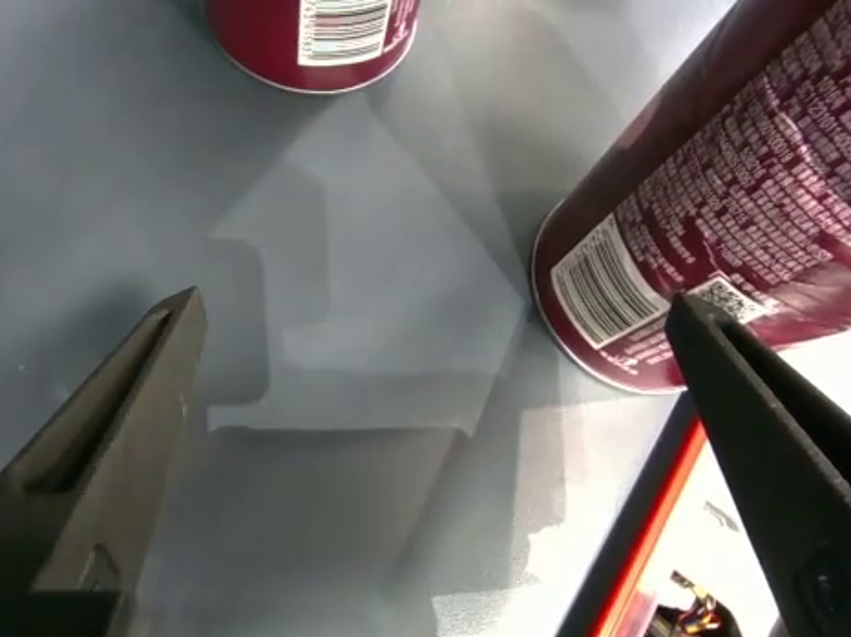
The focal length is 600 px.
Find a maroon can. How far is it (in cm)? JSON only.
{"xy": [316, 46], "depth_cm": 15.3}
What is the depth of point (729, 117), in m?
0.097
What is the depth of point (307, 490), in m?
0.144
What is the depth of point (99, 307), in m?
0.149
